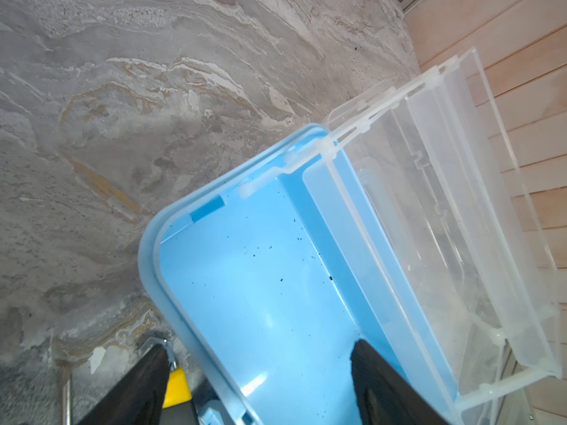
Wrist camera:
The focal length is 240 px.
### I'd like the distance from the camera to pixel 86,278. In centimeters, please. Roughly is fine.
13 centimeters

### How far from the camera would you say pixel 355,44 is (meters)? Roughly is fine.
0.38 meters

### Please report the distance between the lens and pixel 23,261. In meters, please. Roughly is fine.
0.11 meters

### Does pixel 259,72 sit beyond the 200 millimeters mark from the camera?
yes

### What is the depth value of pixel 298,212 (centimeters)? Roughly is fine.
24 centimeters

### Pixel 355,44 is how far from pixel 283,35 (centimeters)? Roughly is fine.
16 centimeters

